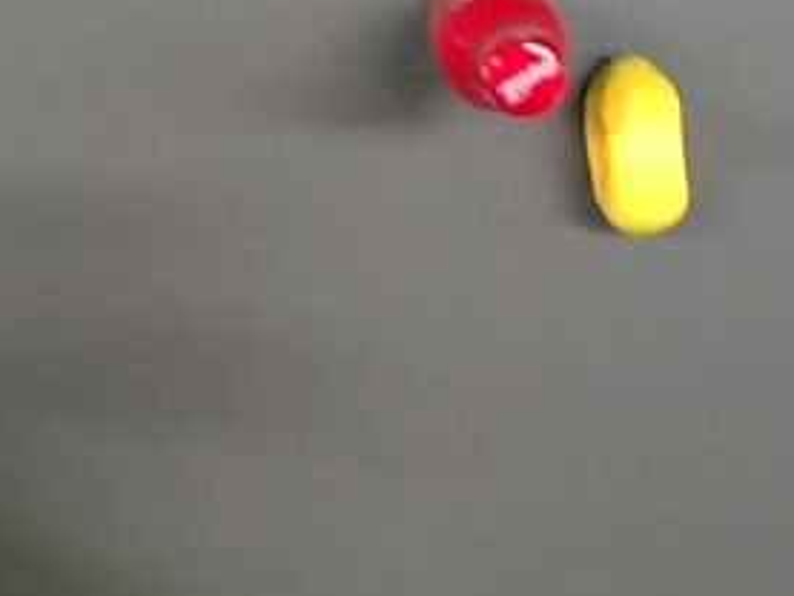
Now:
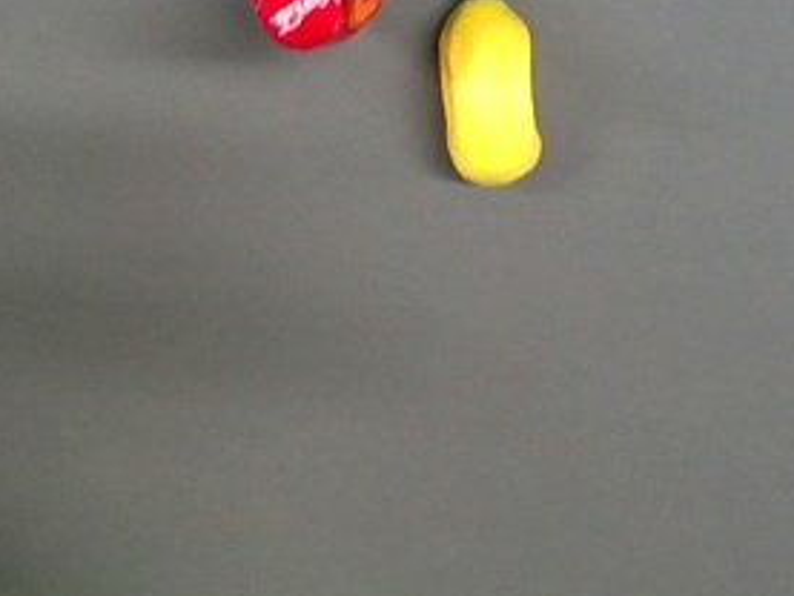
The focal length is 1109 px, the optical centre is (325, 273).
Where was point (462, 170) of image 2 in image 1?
[614, 221]
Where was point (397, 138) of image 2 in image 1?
[543, 192]
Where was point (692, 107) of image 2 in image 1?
out of view
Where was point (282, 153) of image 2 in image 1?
[434, 210]
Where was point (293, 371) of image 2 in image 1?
[443, 418]
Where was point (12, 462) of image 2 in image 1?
[170, 517]
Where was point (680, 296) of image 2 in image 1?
out of view
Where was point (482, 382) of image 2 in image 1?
[626, 422]
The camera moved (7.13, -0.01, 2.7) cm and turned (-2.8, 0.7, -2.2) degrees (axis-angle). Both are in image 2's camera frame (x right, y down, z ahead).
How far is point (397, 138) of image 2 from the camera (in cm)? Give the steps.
Match in image 1: (543, 192)
Lens distortion: small
Corrected for the turn = (543, 192) rotated by (2.8, -0.7, 2.2) degrees = (534, 146)
Parallax in x = 534 - 397 = 137 px
Pixels from centre = 534 - 325 = 209 px
Depth = (focal length * move right - pixels from centre * move ahead) / parallax = (1109 * 7.13 - 209 * 2.7) / 137 = (7907.17 - 564.3) / 137 = 7342.87 / 137 = 53.6 cm
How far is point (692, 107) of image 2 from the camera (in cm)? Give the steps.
Match in image 1: out of view, so can't triangulate
Estimated depth ≈ 51.9 cm
